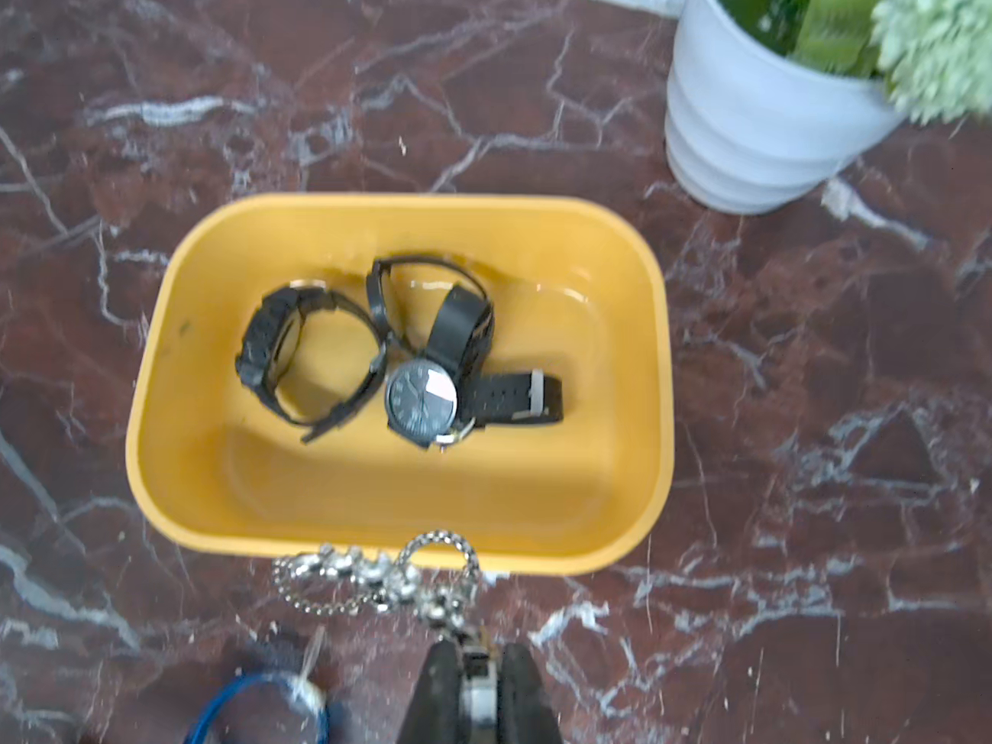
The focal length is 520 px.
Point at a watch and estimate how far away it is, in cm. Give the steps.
Position in the image: (274, 328)
Opposite edges: (260, 306), (364, 404)
Span in pixels = sqrt((364 - 260)^2 + (404 - 306)^2) = 143 px
True span: about 7.0 cm
Distance from the camera = focal length * true span / span in pixels = 520 * 7.0 / 143 = 25.5 cm
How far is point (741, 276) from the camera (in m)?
0.311
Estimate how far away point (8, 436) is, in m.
0.310
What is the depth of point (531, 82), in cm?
36.0
